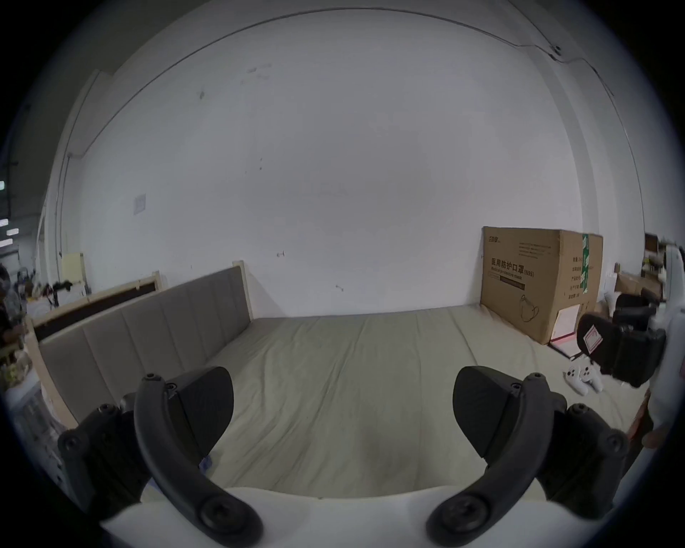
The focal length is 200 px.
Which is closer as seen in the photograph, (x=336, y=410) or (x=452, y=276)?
(x=336, y=410)

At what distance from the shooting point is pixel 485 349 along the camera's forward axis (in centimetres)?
65.0

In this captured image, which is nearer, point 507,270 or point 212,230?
point 507,270

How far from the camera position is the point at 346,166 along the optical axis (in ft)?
3.37

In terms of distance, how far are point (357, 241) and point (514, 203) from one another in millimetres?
1132

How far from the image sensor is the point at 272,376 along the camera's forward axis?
2.095 ft

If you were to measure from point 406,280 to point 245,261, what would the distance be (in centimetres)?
97.9

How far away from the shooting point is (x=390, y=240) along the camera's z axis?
3.609 ft

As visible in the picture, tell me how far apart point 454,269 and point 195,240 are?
1.70 metres

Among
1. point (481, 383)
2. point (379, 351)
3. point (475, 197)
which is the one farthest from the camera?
point (475, 197)

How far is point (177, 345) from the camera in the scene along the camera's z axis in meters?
0.56

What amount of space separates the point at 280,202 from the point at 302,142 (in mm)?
378

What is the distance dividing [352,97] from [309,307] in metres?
1.33

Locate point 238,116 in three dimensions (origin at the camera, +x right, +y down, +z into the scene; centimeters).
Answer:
(-69.8, -106.5, 96.4)

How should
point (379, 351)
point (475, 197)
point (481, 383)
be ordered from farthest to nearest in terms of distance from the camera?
point (475, 197), point (379, 351), point (481, 383)

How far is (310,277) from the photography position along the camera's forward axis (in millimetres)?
1159

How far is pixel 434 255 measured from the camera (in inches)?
43.55

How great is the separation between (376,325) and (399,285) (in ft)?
0.96

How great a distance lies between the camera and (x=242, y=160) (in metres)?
1.03

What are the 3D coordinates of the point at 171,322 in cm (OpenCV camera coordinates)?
(-62.0, 17.1, 54.8)

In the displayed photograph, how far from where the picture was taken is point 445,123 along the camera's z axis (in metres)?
0.93

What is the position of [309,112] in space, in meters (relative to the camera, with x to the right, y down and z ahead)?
(-0.203, -0.984, 0.959)

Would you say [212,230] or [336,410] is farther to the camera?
[212,230]
